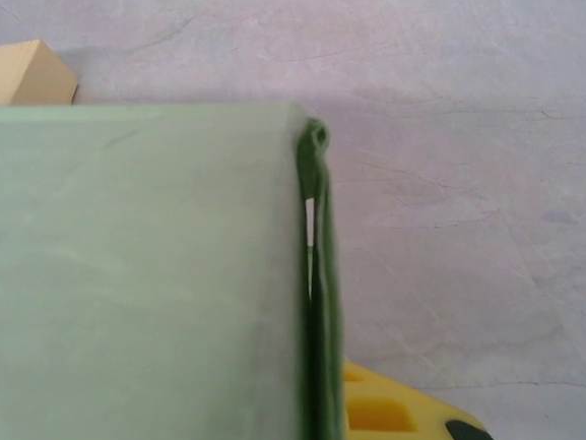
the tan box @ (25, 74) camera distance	26.2 cm.
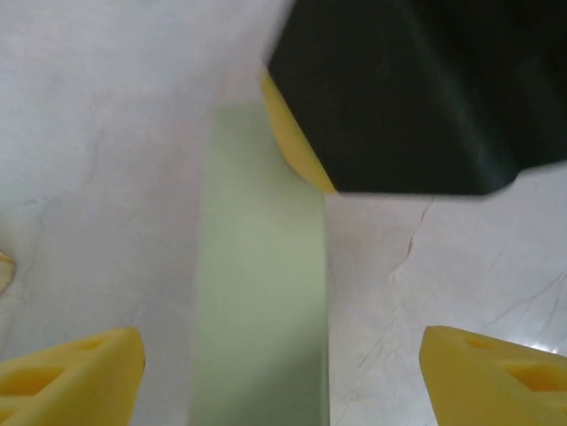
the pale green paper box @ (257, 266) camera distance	10.7 cm.
